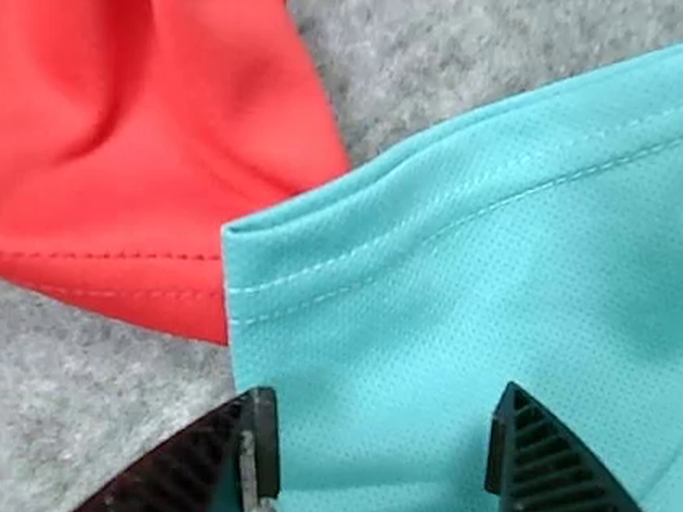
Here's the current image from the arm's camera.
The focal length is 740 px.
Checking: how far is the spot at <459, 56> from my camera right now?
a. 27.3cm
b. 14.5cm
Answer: b
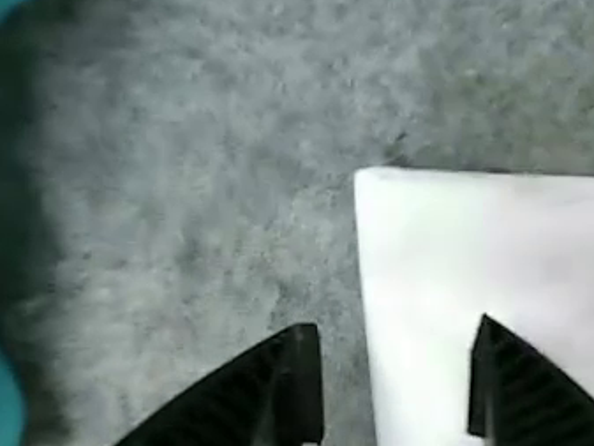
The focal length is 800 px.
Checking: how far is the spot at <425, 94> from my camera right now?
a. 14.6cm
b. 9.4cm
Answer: a
